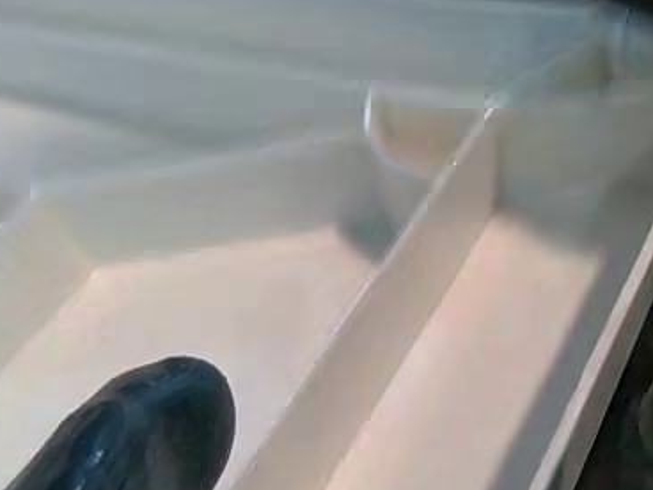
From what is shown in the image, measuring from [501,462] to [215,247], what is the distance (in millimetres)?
94

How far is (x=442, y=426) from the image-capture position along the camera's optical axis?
0.435ft

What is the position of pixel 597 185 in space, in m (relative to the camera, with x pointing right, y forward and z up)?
(0.063, 0.166, 0.014)

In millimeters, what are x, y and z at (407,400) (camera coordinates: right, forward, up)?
(16, 141, -31)

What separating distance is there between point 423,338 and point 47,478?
0.315 feet

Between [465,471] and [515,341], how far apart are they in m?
0.030

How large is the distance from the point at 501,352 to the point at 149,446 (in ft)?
0.275

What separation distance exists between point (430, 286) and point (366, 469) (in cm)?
4.1

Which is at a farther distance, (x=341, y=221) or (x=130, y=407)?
(x=341, y=221)

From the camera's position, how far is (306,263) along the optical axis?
0.174 metres

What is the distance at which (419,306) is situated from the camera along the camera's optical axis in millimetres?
149

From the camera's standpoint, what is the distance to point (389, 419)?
0.454 ft

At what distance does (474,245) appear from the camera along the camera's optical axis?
0.161m

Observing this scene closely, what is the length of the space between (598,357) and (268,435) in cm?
5.8

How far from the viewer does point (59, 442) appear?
7.1 centimetres

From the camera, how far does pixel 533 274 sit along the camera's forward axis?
0.501 feet

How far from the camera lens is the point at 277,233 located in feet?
0.598

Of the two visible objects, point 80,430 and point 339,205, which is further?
point 339,205

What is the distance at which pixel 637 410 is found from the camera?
128 millimetres

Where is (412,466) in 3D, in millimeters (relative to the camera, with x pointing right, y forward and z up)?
(16, 129, -41)

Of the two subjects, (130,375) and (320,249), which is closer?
(130,375)
